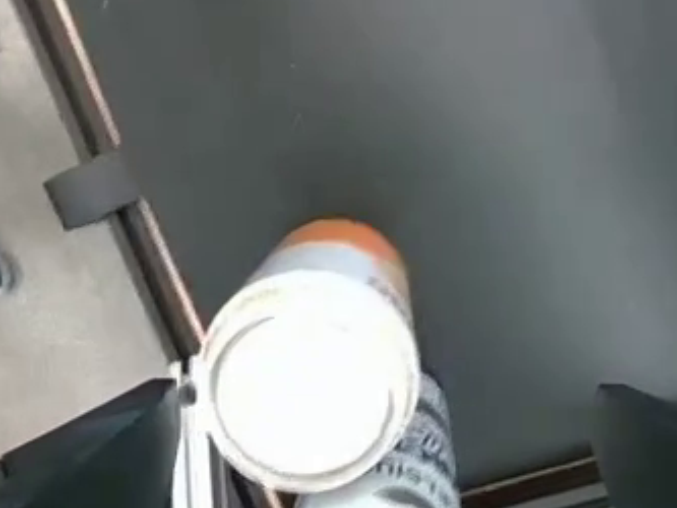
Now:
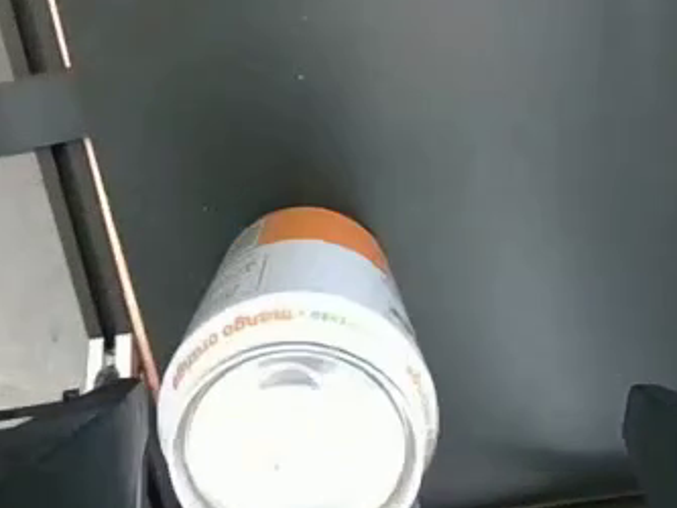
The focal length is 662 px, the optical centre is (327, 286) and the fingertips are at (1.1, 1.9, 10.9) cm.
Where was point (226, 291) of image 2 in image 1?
[244, 287]
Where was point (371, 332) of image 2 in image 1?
[349, 296]
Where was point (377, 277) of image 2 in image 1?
[368, 259]
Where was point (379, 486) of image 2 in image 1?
[371, 425]
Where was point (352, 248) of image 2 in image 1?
[354, 245]
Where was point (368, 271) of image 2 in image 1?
[358, 254]
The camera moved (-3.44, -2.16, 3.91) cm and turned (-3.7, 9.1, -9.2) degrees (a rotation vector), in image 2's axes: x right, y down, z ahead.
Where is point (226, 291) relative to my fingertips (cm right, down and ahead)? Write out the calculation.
In image 1: (244, 287)
Lens distortion: small
With the camera's turn undone = (244, 287) rotated by (3.7, -9.1, 9.2) degrees = (139, 221)
Parallax in x = 139 − 226 = -87 px
Pixels from centre = 139 − 327 = -188 px
Depth = (focal length × move right − pixels from centre × move ahead) / parallax = (662 × (-3.44) − (-188) × 3.91) / (-87) = (-2277.28 − (-735.08)) / (-87) = -1542.2 / (-87) = 17.7 cm
Right of the camera = (x − centre x) × depth / focal length = (226 − 327) × 17.7 / 662 = -2.7 cm
Down from the camera = (y − centre y) × depth / focal length = (291 − 286) × 17.7 / 662 = 0.1 cm
From the fingertips = (right, down, depth) − fingertips = (-2.7, 0.1, 17.7) − (1.1, 1.9, 10.9) = (-3.8, -1.8, 6.8) cm
Would closing now pinch that exact spot? no
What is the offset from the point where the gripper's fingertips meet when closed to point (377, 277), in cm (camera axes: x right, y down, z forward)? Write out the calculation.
In image 1: (368, 259)
Lens distortion: small
With the camera's turn undone = (368, 259) rotated by (3.7, -9.1, 9.2) degrees = (270, 214)
Parallax in x = 270 − 377 = -107 px
Pixels from centre = 270 − 327 = -57 px
Depth = (focal length × move right − pixels from centre × move ahead) / parallax = (662 × (-3.44) − (-57) × 3.91) / (-107) = (-2277.28 − (-222.87)) / (-107) = -2054.41 / (-107) = 19.2 cm
Right of the camera = (x − centre x) × depth / focal length = (377 − 327) × 19.2 / 662 = 1.5 cm
Down from the camera = (y − centre y) × depth / focal length = (277 − 286) × 19.2 / 662 = -0.3 cm
From the fingertips = (right, down, depth) − fingertips = (1.5, -0.3, 19.2) − (1.1, 1.9, 10.9) = (0.4, -2.2, 8.3) cm
Would closing now pinch that exact spot? no
